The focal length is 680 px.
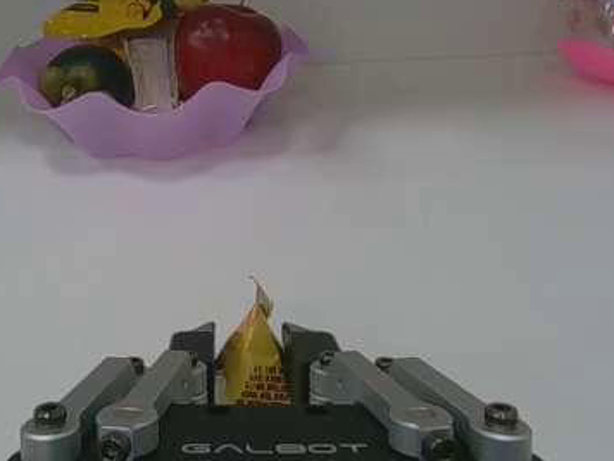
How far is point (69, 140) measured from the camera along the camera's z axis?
466 millimetres

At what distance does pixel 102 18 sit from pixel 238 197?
174 millimetres

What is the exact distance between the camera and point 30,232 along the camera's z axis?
37.0cm

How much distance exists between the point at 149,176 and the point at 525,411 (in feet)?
0.85

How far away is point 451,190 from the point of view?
421mm

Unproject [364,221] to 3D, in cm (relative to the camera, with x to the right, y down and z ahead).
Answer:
(3.1, -0.6, 39.0)

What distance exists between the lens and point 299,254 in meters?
0.36

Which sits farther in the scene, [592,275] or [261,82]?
[261,82]

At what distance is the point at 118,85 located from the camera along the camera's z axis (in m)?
0.44

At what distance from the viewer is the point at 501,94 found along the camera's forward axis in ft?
1.79

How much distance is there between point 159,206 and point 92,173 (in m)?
0.06

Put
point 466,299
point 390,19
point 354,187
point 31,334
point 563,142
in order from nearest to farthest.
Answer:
point 31,334, point 466,299, point 354,187, point 563,142, point 390,19

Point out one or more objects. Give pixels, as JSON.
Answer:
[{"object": "yellow packet", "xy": [256, 368]}]

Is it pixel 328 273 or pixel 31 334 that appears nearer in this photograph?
pixel 31 334

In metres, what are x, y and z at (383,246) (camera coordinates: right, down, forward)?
(0.040, 0.008, 0.371)

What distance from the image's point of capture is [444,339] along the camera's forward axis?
313mm

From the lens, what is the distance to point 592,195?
41.9 centimetres

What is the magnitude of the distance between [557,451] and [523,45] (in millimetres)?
448
